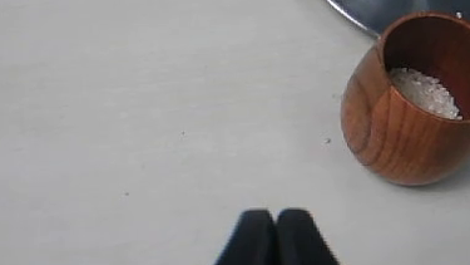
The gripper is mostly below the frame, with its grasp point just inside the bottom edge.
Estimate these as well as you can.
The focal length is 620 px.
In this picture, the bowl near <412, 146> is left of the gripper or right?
right

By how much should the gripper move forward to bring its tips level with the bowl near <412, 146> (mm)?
170

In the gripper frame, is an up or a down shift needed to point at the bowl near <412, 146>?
down

